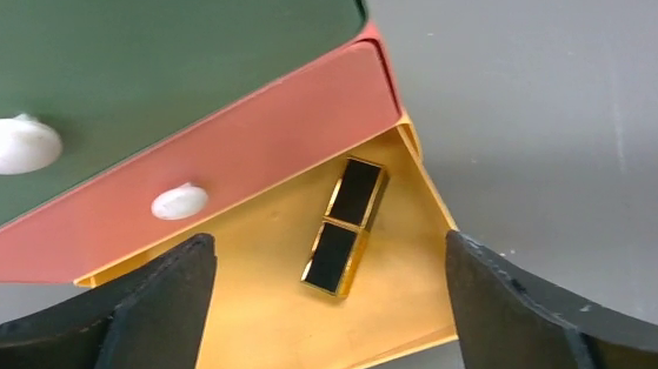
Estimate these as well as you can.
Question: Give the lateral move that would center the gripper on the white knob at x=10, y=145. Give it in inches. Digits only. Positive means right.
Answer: -2.9

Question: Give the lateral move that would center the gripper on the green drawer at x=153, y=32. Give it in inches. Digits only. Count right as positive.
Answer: -1.5

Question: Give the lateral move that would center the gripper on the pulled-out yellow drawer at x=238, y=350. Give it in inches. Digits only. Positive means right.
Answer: -2.1

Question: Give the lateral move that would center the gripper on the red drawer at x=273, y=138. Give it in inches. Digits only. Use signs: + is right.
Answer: -0.8

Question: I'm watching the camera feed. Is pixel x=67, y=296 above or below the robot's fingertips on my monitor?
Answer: below

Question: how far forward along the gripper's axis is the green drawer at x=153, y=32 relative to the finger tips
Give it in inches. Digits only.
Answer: 0.3

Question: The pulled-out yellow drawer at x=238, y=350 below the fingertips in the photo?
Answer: yes

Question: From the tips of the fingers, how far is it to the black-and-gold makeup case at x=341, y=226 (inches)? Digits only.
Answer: 3.8

